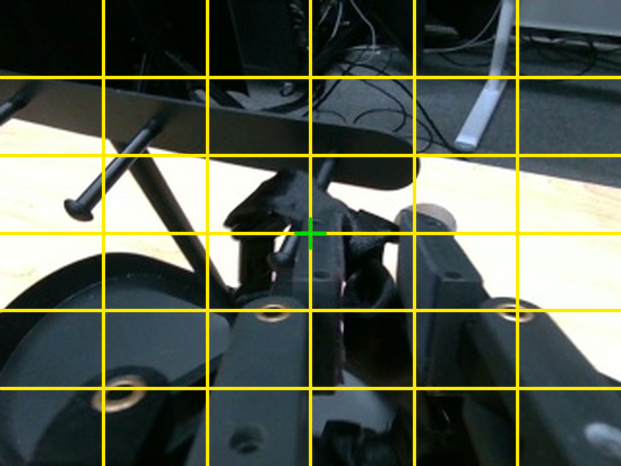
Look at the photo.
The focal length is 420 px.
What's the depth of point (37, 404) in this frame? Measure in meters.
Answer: 0.29 m.
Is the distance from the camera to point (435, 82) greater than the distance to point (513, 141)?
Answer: Yes.
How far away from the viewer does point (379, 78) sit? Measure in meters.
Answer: 1.65 m.
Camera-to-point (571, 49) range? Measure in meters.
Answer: 1.59 m.
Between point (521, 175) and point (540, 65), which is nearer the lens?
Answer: Point (521, 175).
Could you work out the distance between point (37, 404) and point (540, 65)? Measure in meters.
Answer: 1.81 m.
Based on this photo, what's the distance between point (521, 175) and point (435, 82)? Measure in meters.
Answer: 1.36 m.
